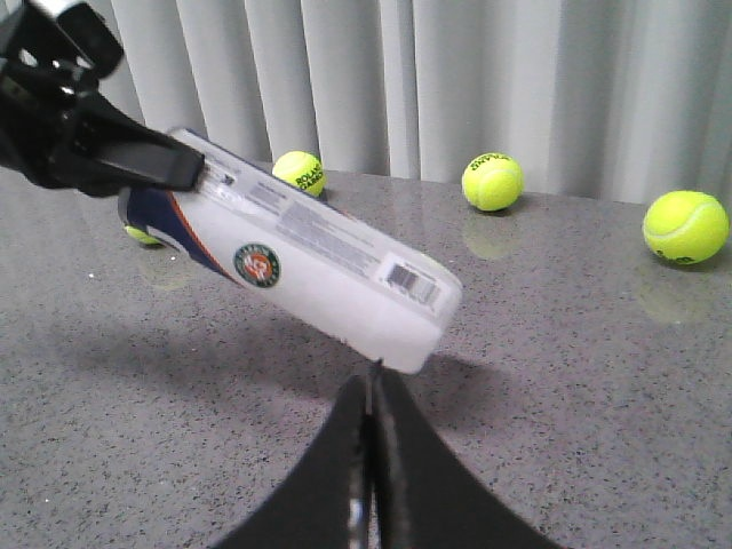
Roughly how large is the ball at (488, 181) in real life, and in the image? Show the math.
Actual size ≈ 6.7 cm
Opposite edges: (462, 181), (522, 181)
Apparent size = 522 - 462 = 60 px
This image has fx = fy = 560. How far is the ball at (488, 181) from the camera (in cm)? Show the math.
Depth = focal length * actual size / apparent size = 560 * 6.7 / 60 = 62.5 cm
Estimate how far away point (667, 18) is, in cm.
57.2
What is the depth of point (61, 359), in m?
0.492
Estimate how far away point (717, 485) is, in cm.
32.4
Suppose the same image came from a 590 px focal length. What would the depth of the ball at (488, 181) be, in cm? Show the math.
Depth = focal length * actual size / apparent size = 590 * 6.7 / 60 = 65.9 cm
